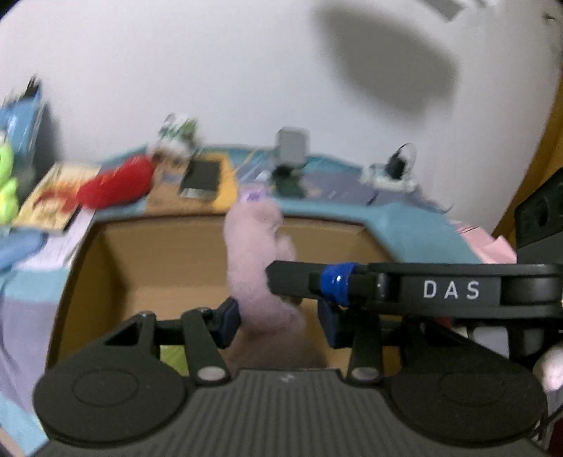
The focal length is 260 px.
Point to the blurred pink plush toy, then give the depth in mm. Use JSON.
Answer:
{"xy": [260, 267], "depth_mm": 145}

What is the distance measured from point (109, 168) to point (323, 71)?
0.534 m

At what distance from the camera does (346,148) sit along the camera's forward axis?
2.213 feet

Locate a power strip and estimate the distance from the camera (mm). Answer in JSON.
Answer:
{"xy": [384, 177], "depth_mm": 667}

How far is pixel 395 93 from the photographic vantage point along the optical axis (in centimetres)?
59.1

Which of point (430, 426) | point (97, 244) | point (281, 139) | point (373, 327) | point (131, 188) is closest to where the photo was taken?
point (430, 426)

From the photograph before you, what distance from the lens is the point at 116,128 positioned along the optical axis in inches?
18.73

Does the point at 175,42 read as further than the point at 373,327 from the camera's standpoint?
Yes

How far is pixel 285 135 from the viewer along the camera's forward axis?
521 mm

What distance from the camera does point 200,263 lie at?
0.283 metres

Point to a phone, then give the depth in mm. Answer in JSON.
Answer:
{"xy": [200, 179], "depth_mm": 479}

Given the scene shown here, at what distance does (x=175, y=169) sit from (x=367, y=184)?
1.567 feet

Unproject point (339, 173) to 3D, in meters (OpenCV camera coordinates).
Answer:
(0.137, -0.162, 0.685)

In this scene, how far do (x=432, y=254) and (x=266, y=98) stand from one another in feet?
1.632

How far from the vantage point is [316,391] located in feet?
0.168

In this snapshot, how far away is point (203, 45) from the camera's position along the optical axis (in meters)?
0.424

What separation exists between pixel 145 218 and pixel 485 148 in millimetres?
1118

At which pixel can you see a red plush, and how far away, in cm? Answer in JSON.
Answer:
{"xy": [112, 184], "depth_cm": 36.7}

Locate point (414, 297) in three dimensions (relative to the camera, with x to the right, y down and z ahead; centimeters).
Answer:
(4.0, 2.0, 7.4)

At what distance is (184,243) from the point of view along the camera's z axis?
261 millimetres

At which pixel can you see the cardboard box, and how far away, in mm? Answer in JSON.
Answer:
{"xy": [158, 253], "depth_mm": 256}

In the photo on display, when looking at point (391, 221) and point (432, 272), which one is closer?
point (432, 272)
